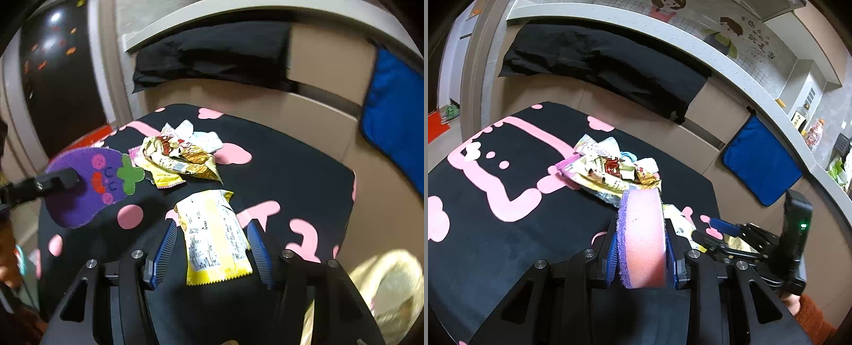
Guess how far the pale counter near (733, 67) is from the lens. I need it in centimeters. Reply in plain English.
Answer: Looking through the camera, the pale counter near (733, 67) is about 28.7 cm away.
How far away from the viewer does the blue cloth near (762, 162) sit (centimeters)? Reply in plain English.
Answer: The depth of the blue cloth near (762, 162) is 42.9 cm.
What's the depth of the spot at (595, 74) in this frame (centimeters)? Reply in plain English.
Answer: The z-distance from the camera to the spot at (595, 74) is 35.5 cm.
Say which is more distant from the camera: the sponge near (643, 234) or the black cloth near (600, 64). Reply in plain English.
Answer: Out of the sponge near (643, 234) and the black cloth near (600, 64), the one further from the camera is the black cloth.
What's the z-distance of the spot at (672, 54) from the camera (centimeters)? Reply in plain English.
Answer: Relative to the camera, the spot at (672, 54) sits at a depth of 31.9 cm.
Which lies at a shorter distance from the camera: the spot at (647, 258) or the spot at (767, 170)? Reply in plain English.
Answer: For the spot at (647, 258) versus the spot at (767, 170), closer to the camera is the spot at (647, 258).
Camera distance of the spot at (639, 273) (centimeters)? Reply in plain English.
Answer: In this image, the depth of the spot at (639, 273) is roughly 8.2 cm.
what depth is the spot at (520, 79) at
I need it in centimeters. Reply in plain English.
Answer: From the lens, the spot at (520, 79) is about 38.5 cm away.
